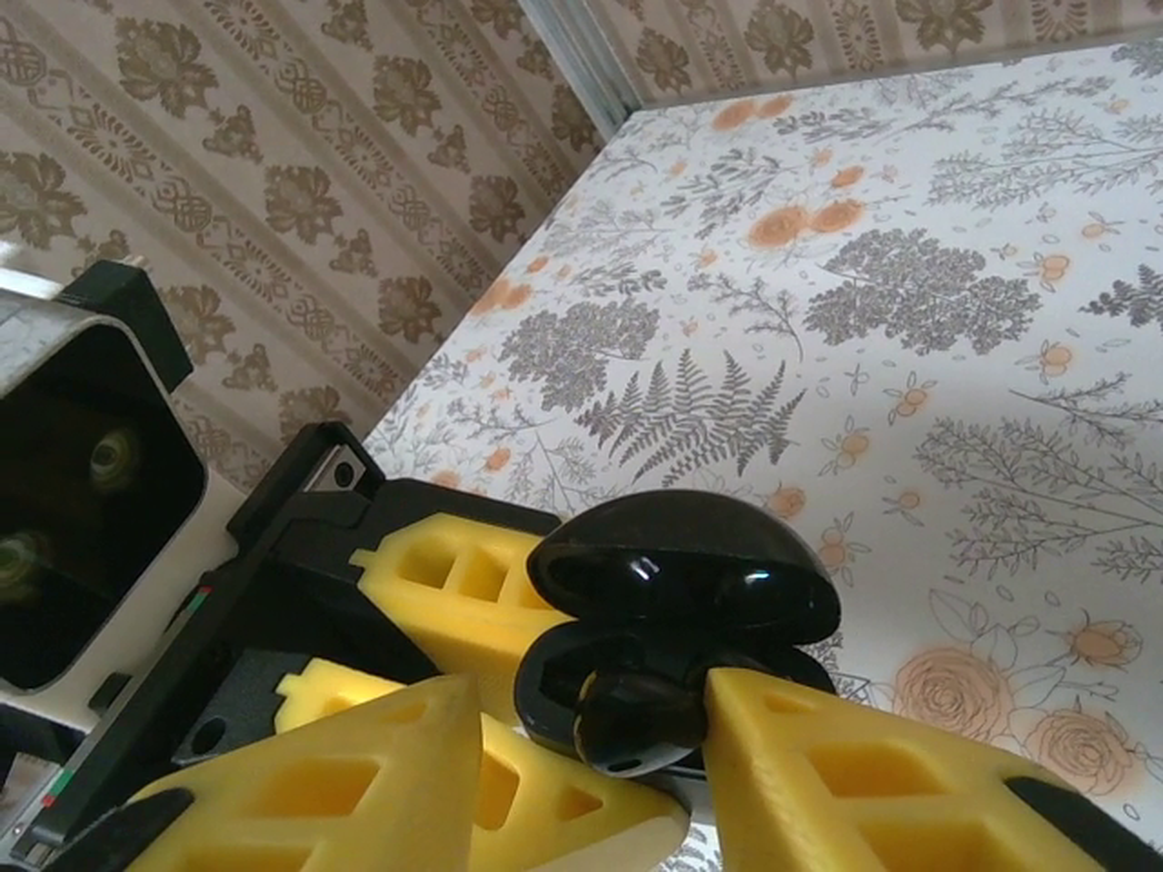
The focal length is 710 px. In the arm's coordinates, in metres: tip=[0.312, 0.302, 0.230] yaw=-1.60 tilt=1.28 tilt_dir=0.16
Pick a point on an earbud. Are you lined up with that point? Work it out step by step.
Earbud: pixel (642, 716)
Spot straight below the gripper: (595, 705)
Gap right in the picture ≈ 0.006 m
Gap up in the picture ≈ -0.003 m
Picture right, in the arm's axes = (cos(yaw), sin(yaw)) = (cos(-1.60), sin(-1.60)) = (-0.029, -1.000)
Picture up, in the arm's axes = (-sin(yaw), cos(yaw)) = (1.000, -0.029)
Move = gap right × picture right + gap up × picture up = 0.006 × (-0.029, -1.000) + (-0.003) × (1.000, -0.029) = (-0.003, -0.006) m
Goal = tip + move = (0.312, 0.302) + (-0.003, -0.006) = (0.309, 0.296) m
Distance to move = √((-0.003)² + (-0.006)²) = 0.007 m
Lined up (within 0.02 m)? 0.007 < 0.02, so yes
